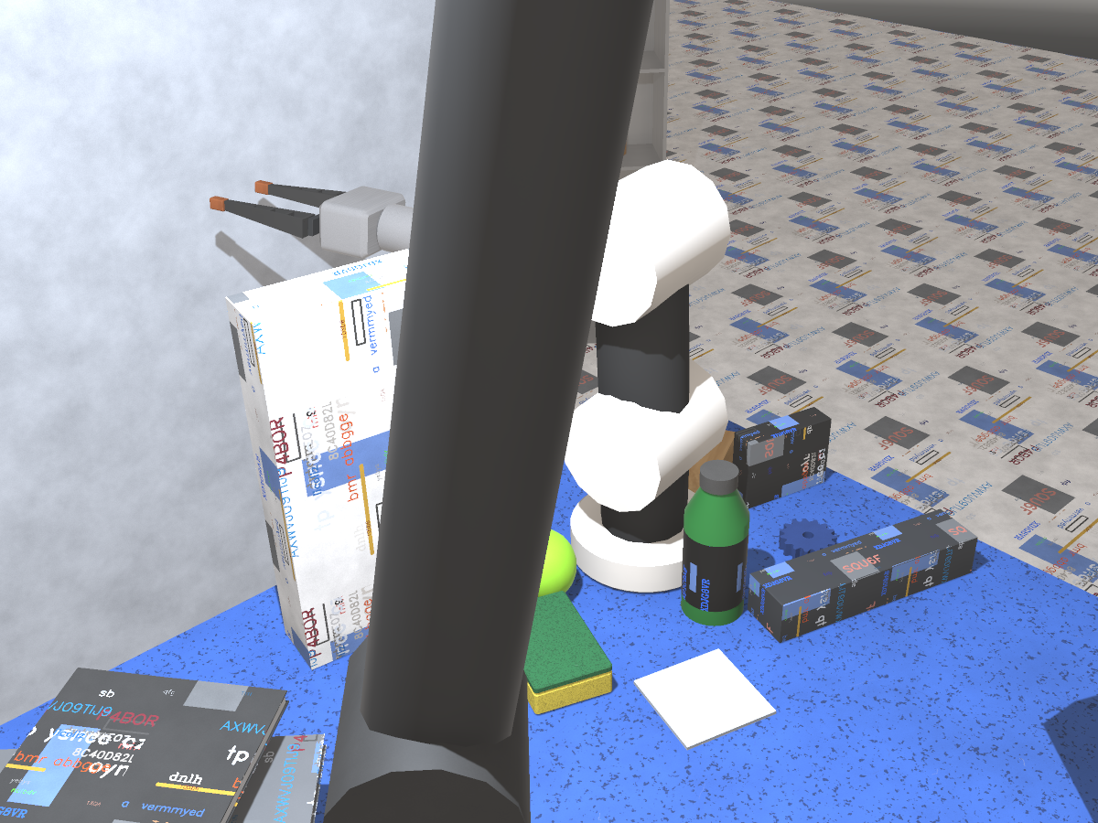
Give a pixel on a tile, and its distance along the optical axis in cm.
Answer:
(704, 699), 91.4 cm

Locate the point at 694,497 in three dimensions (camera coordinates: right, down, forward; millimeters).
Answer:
(114, 68, 957)

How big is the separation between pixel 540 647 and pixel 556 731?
0.067m

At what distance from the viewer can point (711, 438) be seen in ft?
3.319

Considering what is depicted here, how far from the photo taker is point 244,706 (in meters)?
0.797

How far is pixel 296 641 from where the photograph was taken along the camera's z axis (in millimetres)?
973

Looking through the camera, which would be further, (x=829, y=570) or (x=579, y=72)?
(x=829, y=570)

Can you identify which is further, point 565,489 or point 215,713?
point 565,489

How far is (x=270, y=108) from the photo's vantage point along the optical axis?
4.159ft

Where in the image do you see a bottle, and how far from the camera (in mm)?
(715, 547), 949 mm

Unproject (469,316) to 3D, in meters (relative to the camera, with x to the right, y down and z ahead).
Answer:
(-0.030, -0.035, 0.455)

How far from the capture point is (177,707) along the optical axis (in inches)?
31.43

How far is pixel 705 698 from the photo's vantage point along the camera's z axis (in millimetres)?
915

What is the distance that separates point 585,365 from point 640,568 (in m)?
1.924

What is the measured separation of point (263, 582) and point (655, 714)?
73.5 cm

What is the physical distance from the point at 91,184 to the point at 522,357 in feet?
2.783

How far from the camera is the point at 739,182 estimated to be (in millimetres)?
3958

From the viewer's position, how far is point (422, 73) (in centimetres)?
138.2
